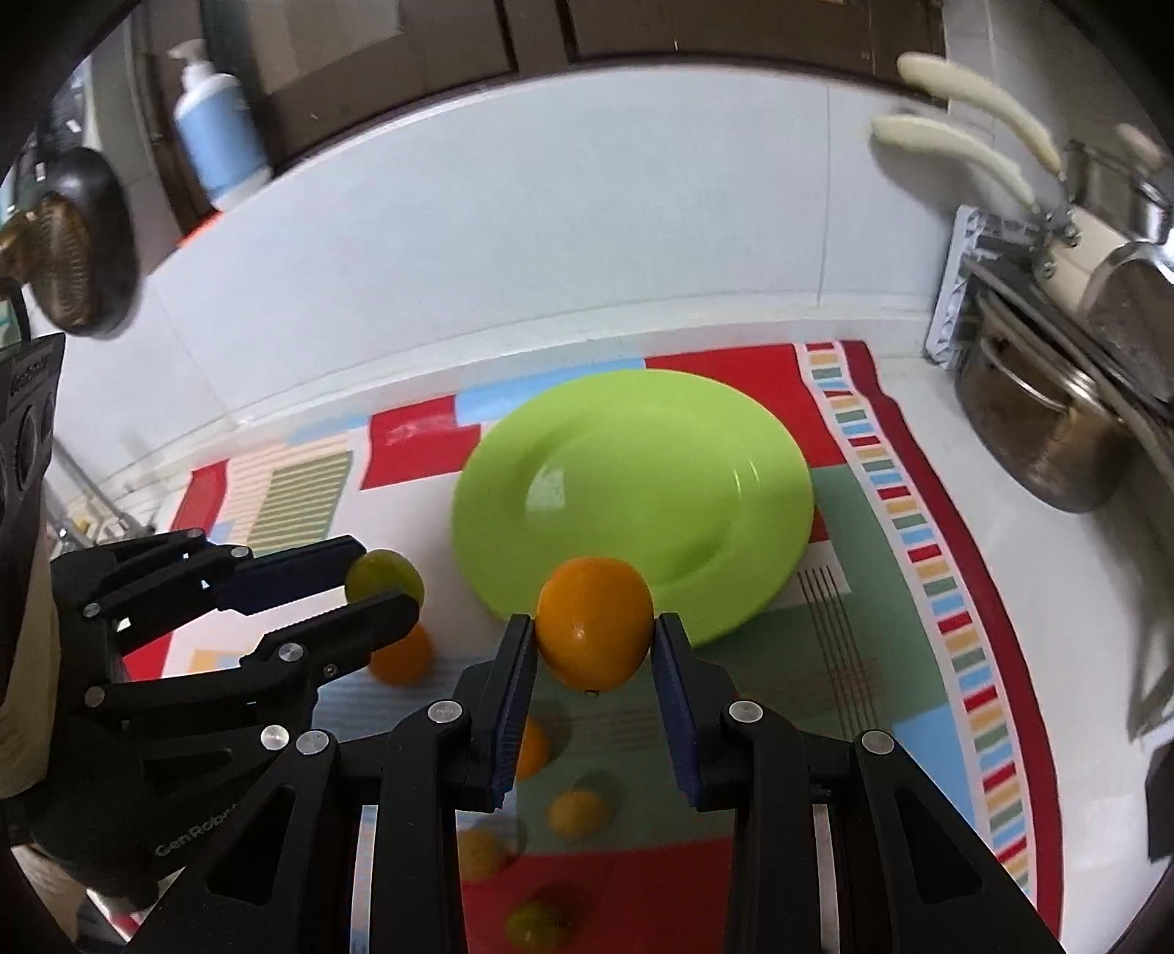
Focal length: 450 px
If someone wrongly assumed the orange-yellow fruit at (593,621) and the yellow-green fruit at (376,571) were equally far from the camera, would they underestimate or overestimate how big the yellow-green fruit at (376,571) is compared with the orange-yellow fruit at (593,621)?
underestimate

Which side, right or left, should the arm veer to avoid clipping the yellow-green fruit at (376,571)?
right

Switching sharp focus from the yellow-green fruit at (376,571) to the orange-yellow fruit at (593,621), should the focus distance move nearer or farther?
nearer

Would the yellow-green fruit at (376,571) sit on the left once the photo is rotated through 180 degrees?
no

